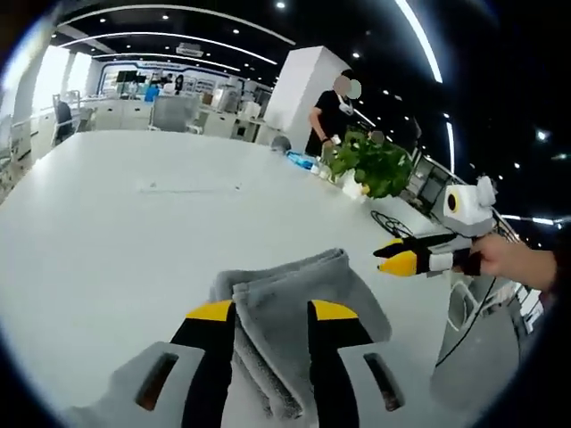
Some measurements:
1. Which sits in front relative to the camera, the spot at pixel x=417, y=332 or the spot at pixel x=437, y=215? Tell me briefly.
The spot at pixel x=417, y=332 is closer.
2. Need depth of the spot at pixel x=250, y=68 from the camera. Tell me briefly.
The spot at pixel x=250, y=68 sits about 4793 millimetres away.
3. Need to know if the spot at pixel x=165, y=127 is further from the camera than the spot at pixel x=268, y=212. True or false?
True.
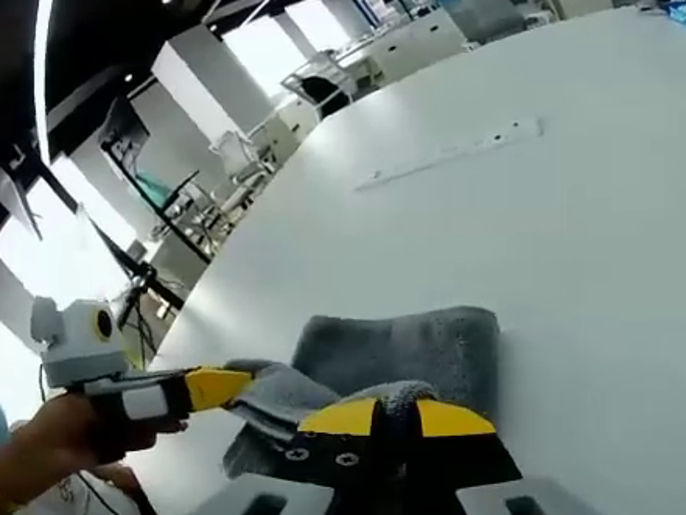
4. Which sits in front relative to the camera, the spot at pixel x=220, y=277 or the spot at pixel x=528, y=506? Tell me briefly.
The spot at pixel x=528, y=506 is closer.
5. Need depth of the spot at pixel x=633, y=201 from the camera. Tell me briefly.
The spot at pixel x=633, y=201 sits about 187 millimetres away.
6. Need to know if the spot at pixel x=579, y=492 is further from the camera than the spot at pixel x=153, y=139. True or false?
False.
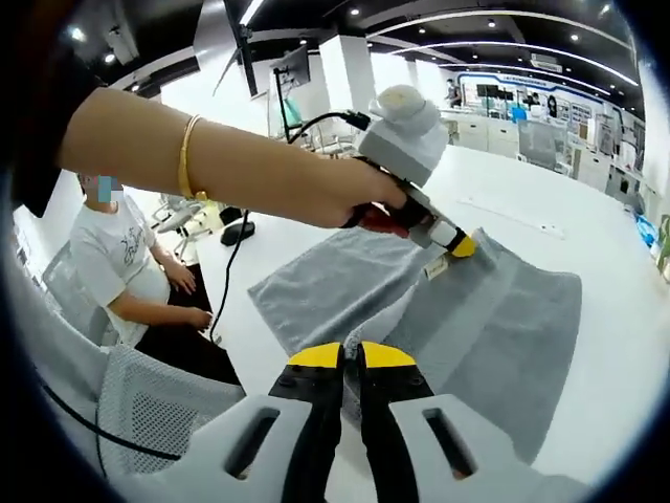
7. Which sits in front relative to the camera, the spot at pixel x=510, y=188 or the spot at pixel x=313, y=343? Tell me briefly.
The spot at pixel x=313, y=343 is closer.
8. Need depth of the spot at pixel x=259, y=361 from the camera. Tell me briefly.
The spot at pixel x=259, y=361 sits about 247 millimetres away.
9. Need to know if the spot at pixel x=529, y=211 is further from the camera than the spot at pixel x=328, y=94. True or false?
False.
